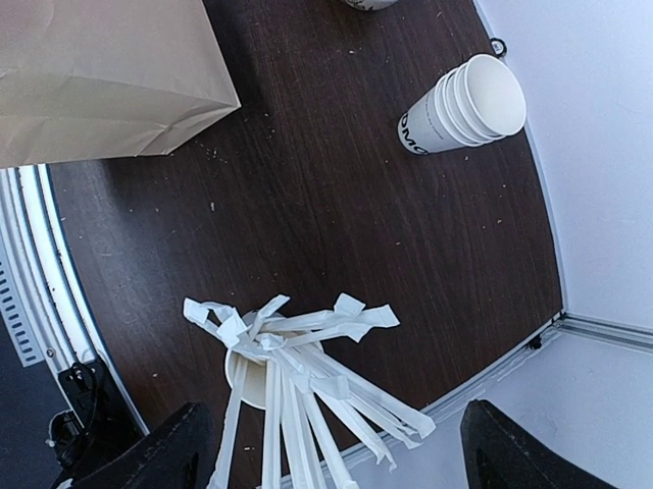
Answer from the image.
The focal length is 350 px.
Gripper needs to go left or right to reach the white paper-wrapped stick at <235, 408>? Left
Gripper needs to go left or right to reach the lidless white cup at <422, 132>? Right
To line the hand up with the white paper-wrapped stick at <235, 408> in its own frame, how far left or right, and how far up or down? 3in left, then 5in down
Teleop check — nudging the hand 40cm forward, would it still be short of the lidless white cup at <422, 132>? No
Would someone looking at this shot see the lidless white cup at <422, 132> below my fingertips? No
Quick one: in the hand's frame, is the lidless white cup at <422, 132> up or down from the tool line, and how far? 2in up
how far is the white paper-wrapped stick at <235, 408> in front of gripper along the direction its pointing 4in
